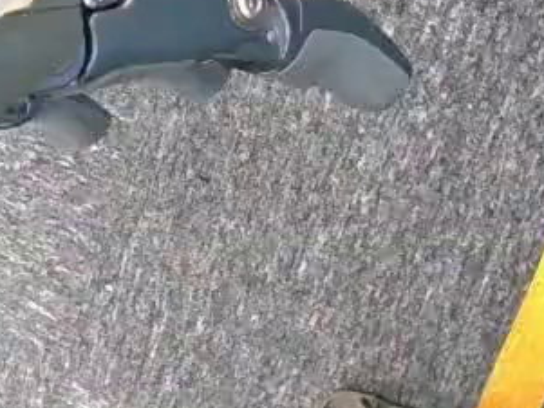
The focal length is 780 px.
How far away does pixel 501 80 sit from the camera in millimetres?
502

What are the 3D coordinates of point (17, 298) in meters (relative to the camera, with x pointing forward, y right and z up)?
(0.680, -0.230, -0.086)

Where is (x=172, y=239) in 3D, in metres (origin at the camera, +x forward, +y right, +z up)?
(0.608, -0.079, -0.029)

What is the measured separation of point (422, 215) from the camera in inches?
20.75

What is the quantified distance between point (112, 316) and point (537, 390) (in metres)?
0.33

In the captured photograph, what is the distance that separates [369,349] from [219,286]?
0.411 ft

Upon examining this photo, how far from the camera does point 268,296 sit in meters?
0.58

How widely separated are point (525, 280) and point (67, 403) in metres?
0.40

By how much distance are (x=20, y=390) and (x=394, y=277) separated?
370 mm

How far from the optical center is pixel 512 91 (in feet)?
1.64

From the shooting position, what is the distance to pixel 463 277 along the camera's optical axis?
518mm

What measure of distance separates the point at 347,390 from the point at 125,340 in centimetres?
19.9

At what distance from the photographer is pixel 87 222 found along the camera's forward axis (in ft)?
2.10

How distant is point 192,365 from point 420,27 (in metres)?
0.30

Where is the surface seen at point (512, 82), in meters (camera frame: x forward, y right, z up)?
(0.499, 0.147, 0.074)

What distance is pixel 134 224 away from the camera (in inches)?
24.50

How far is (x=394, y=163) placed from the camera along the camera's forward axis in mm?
532

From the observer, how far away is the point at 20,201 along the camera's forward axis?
2.195 ft
